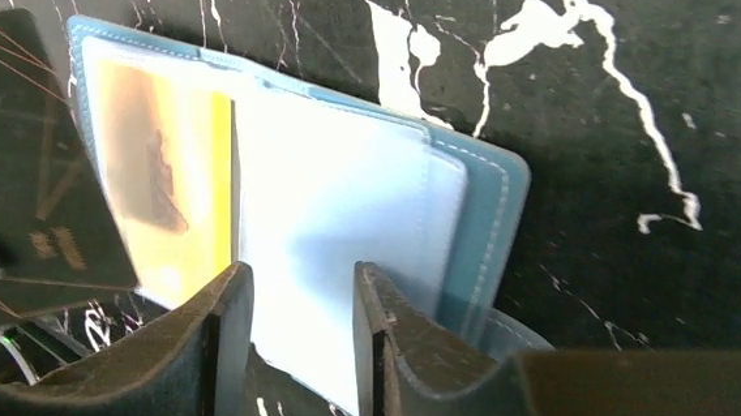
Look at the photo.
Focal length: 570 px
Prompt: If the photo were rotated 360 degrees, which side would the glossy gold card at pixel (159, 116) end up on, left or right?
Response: Left

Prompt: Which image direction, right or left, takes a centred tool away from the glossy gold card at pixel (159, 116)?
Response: Right

